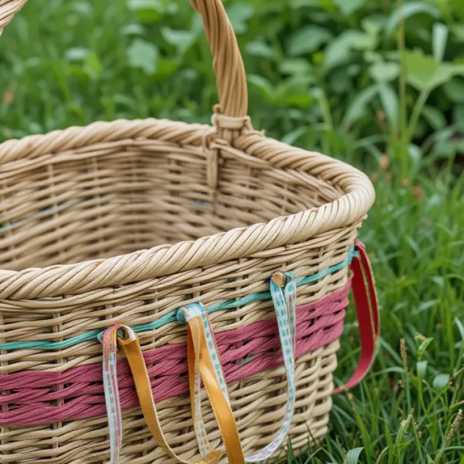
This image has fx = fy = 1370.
spatial distance the broad green leaf located at x=425, y=70 to the ribbon located at x=364, y=314	511 mm.
the broad green leaf located at x=425, y=70 span across	39 mm.
the broad green leaf located at x=425, y=70 depth estimate	1462 mm.
